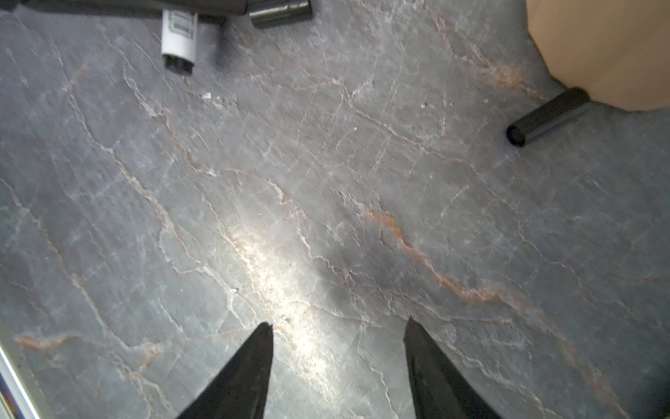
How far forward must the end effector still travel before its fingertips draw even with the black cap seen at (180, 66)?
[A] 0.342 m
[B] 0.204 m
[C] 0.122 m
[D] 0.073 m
D
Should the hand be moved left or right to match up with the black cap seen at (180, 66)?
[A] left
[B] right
A
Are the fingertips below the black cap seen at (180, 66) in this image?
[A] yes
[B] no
A
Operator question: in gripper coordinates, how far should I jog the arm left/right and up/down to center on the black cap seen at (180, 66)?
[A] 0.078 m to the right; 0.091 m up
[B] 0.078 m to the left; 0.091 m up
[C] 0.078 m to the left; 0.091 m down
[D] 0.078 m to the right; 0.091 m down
B
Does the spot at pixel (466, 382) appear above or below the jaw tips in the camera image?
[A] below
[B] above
A
